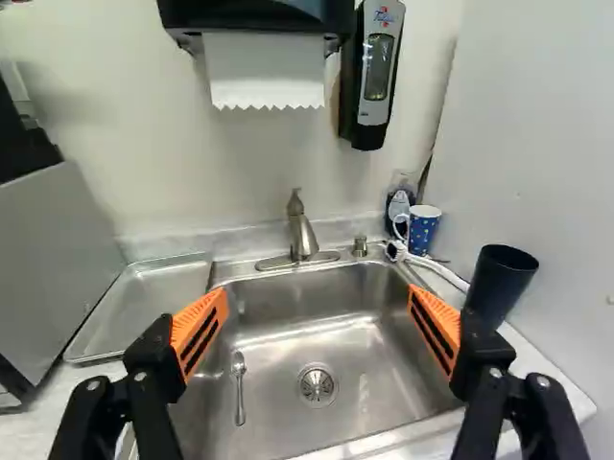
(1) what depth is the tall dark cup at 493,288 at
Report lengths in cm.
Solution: About 42 centimeters.
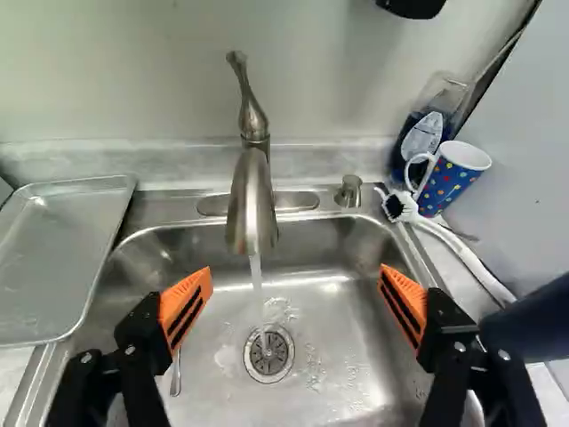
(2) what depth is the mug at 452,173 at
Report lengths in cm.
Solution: About 37 centimeters.
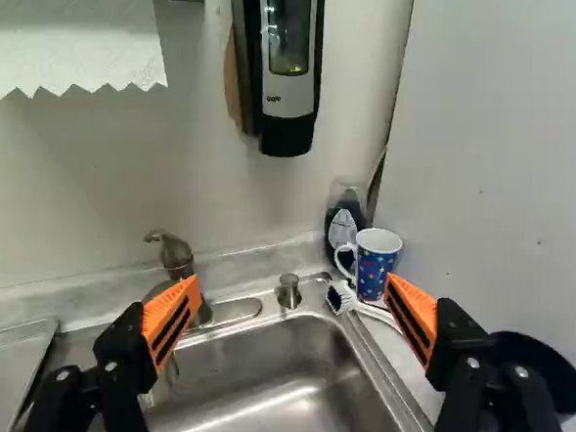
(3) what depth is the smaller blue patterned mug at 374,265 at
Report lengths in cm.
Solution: About 45 centimeters.
